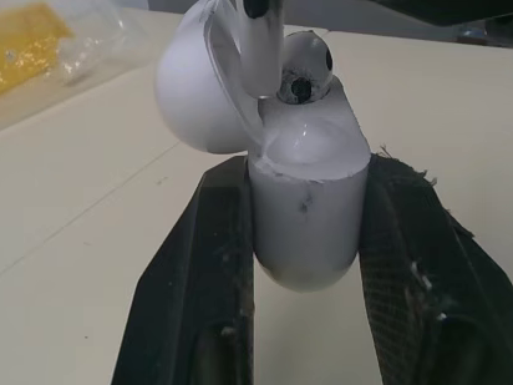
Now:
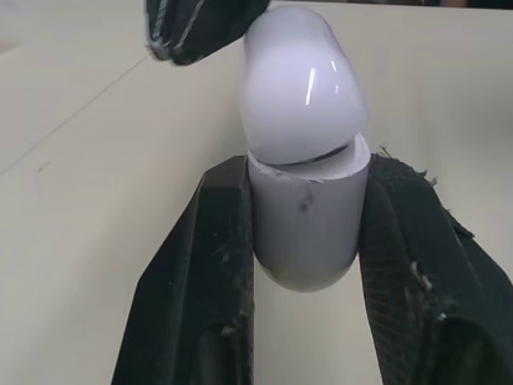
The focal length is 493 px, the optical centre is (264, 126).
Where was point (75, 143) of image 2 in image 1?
[197, 161]
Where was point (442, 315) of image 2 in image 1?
on the gripper
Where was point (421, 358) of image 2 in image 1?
on the gripper
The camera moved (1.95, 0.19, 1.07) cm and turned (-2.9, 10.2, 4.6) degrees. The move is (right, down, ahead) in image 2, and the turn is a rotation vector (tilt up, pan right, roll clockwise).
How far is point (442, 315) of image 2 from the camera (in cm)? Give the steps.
In image 1: it moves with the camera, so can't triangulate
Depth ≈ 5.8 cm
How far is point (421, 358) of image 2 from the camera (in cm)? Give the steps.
In image 1: it moves with the camera, so can't triangulate
Depth ≈ 6.1 cm
